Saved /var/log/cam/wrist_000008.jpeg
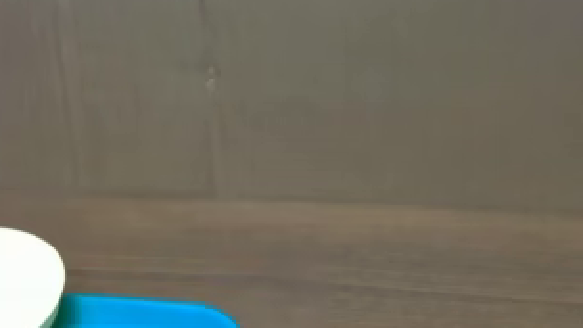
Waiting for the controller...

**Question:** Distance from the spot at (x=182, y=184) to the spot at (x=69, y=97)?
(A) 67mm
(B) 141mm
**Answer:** B

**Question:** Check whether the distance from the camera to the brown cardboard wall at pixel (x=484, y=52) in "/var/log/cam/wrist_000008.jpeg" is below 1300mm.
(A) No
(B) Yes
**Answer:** B

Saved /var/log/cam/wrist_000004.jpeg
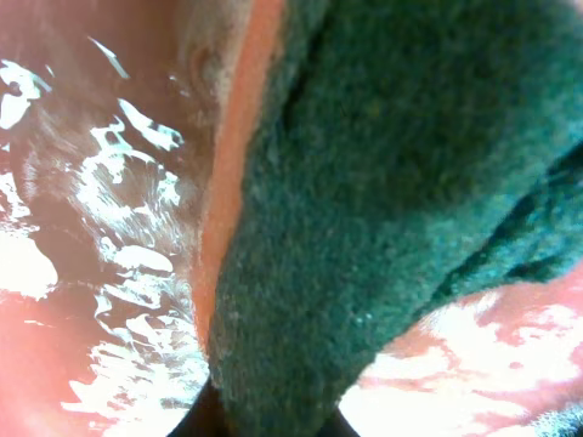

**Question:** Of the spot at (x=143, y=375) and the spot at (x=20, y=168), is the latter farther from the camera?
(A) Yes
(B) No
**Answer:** B

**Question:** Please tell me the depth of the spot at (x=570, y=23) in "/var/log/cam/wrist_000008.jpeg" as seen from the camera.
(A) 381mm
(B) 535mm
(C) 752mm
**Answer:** B

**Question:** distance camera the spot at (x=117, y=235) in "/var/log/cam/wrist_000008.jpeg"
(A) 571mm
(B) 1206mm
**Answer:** A

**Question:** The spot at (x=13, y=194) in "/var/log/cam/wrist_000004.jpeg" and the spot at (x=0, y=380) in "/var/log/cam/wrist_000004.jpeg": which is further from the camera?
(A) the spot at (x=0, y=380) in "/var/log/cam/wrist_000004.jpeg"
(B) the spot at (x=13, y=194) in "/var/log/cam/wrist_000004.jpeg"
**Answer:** A

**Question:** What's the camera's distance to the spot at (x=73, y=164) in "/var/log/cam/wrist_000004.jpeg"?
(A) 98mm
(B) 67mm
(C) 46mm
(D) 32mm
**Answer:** B

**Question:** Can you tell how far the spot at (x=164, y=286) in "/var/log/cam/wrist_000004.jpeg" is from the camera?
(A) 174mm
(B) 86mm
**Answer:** B

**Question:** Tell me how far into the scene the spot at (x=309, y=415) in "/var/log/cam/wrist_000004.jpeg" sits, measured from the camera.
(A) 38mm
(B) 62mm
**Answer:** B

